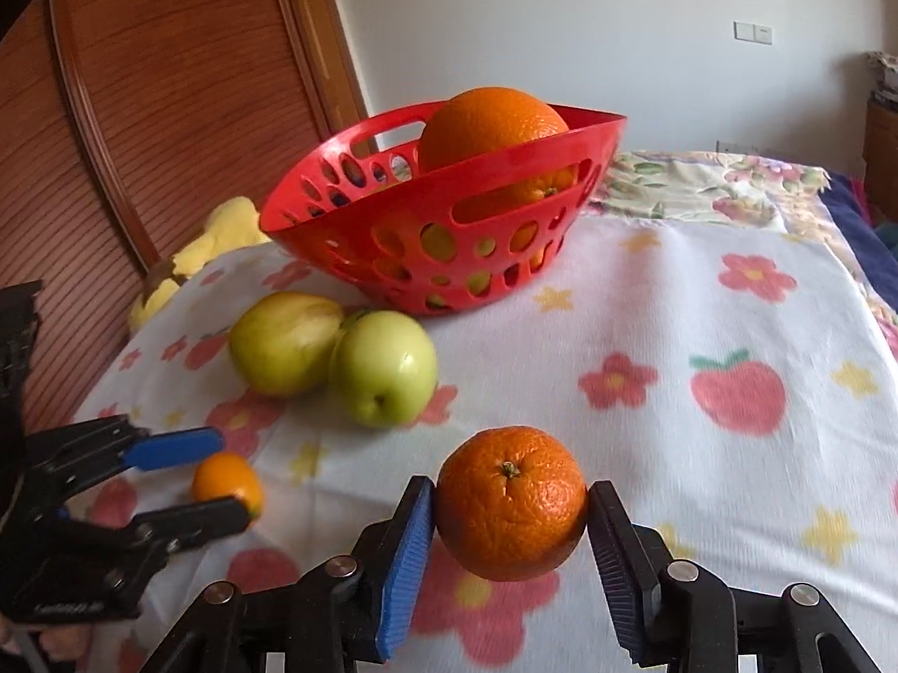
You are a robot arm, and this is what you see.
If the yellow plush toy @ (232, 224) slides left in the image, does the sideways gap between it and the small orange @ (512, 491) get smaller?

No

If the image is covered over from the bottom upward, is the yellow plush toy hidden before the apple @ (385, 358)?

No

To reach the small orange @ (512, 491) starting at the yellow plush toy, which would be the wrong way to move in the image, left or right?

Left

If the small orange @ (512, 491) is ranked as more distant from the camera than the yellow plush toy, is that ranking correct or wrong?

Wrong

